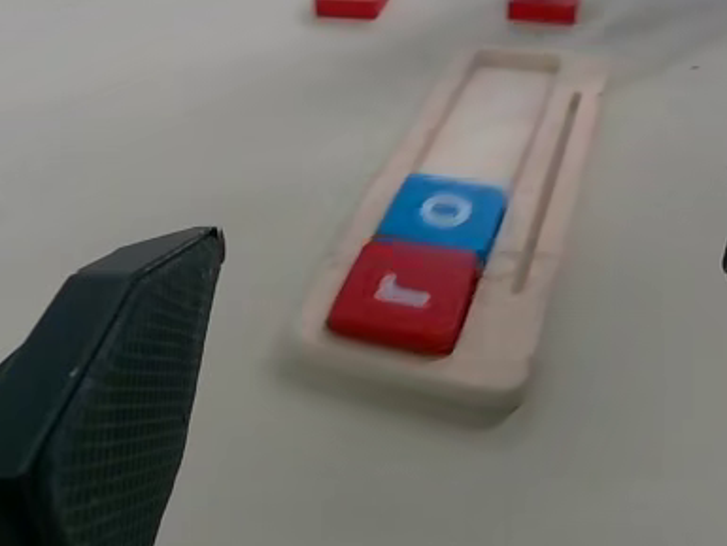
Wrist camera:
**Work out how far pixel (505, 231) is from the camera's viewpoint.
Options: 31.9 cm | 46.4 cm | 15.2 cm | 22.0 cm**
22.0 cm

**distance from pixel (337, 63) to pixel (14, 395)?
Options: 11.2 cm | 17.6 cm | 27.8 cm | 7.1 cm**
27.8 cm

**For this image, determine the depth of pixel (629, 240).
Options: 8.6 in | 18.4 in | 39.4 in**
8.6 in

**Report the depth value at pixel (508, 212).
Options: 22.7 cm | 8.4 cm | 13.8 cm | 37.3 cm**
22.7 cm

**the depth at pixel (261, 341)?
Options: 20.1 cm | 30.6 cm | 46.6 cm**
20.1 cm

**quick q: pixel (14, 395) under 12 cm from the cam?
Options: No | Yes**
Yes

